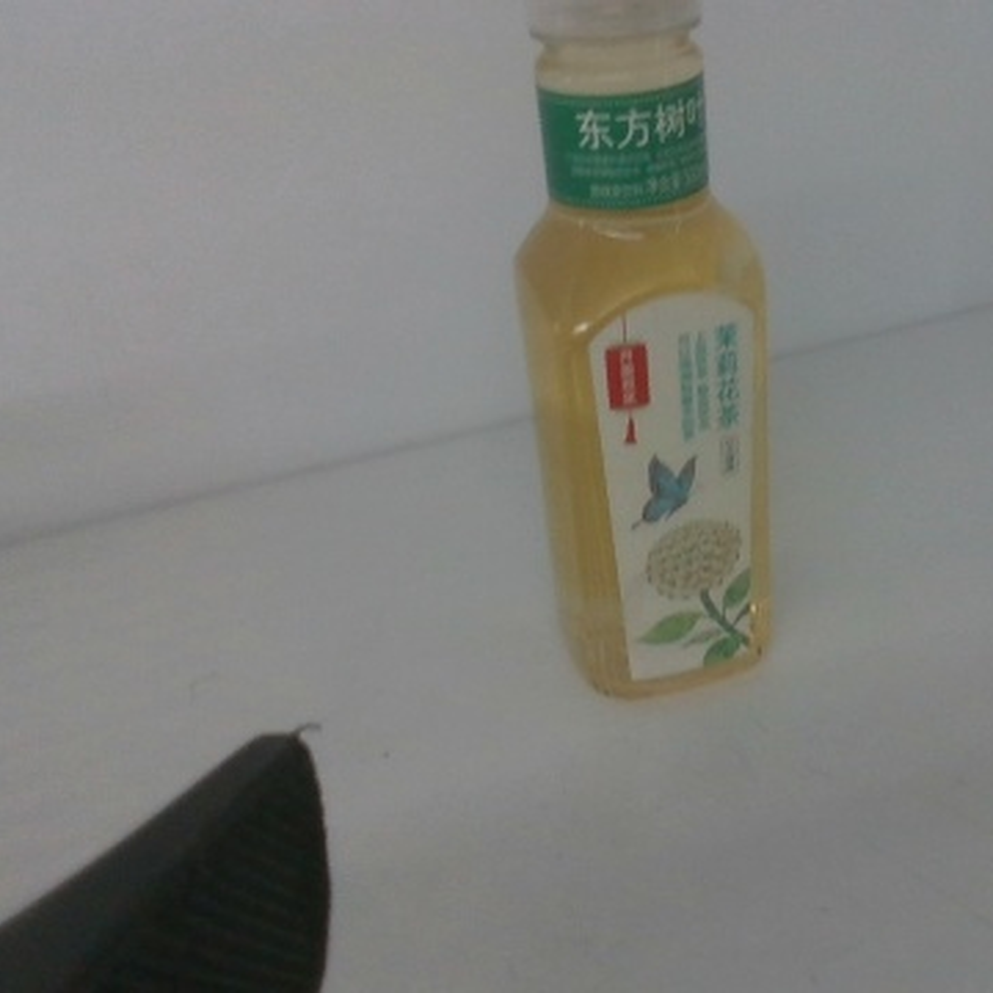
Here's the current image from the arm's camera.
How far to the side of the end effector does the yellow tea bottle lie? I need it in centimetres.
Answer:
left 0.9 centimeters
in gripper frame, up/down to the yellow tea bottle? I need it in centimetres.
Answer:
up 1.3 centimeters
How far must I push the gripper forward so the fingertips line up with the yellow tea bottle? I need it in centimetres.
Answer:
around 20.1 centimeters
